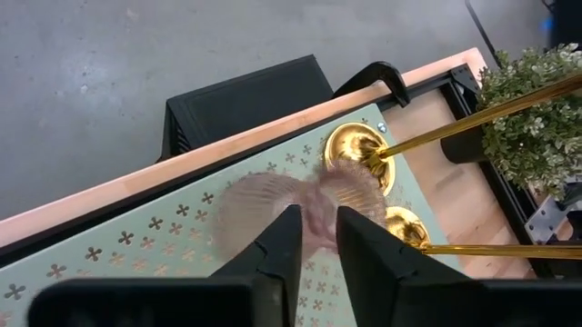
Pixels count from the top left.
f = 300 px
I need to know which of the spot at (476, 35) and the spot at (125, 113) is farther from the camera.
spot at (476, 35)
camera to the spot at (349, 282) distance pls
I need it in inches.
3.5
From this vantage point, how far off is the spot at (178, 36)? I need it in inches.
47.3
Okay, the spot at (361, 294) versus the spot at (480, 27): which one's closer to the camera?
spot at (361, 294)
